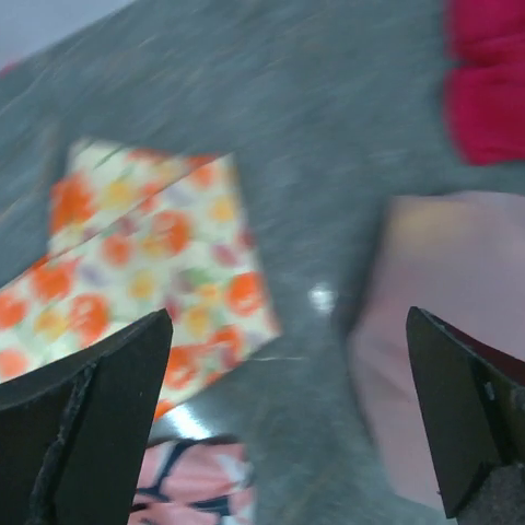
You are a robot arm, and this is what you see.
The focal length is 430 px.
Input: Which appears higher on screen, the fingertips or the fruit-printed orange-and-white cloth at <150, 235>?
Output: the fruit-printed orange-and-white cloth at <150, 235>
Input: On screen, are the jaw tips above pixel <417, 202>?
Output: no
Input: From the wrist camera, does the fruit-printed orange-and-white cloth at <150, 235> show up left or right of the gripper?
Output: left
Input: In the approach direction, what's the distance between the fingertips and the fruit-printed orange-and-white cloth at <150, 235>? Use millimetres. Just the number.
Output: 196
